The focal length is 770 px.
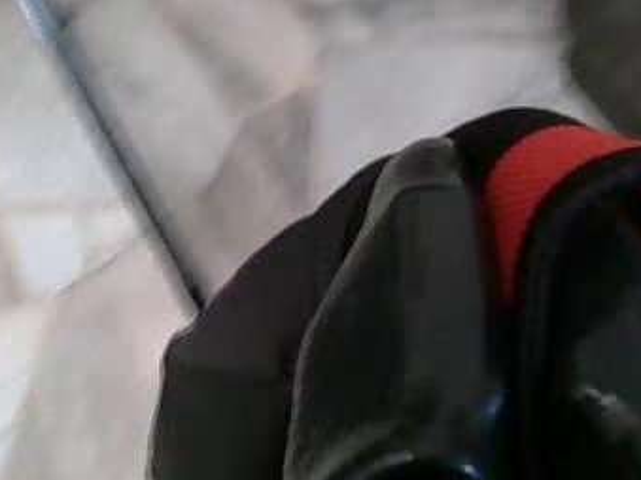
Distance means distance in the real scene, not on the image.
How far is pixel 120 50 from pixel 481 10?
413mm

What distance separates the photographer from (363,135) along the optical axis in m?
0.812

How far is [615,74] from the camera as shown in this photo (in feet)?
2.331

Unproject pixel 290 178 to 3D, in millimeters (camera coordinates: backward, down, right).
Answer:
(-800, -64, -31)

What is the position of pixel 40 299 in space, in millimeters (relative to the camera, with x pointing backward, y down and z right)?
(-765, 57, -270)

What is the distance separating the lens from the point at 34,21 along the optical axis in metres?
0.548

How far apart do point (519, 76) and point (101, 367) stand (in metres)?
0.525

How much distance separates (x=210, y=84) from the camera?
846 mm

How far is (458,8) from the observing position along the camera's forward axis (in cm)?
86.3

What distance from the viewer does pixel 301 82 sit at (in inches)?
33.05

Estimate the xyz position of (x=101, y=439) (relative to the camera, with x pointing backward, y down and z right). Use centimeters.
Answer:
(-70.6, 17.7, -19.4)

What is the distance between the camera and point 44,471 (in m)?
0.698

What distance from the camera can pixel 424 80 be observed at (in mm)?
831

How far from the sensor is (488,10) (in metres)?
0.860

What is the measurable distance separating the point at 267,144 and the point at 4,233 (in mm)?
279

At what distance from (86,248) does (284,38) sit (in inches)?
12.40
